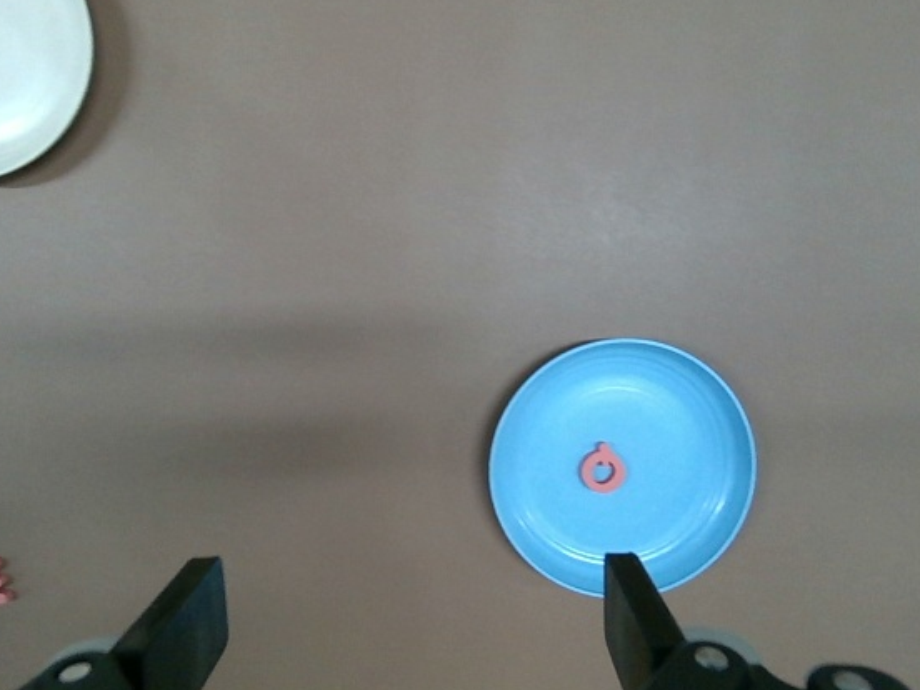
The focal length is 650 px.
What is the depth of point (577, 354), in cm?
47.5
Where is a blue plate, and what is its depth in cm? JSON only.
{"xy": [624, 447], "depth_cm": 49.3}
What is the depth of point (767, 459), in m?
0.500
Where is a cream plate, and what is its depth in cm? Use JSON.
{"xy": [5, 10], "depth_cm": 46.4}
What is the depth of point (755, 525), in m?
0.504
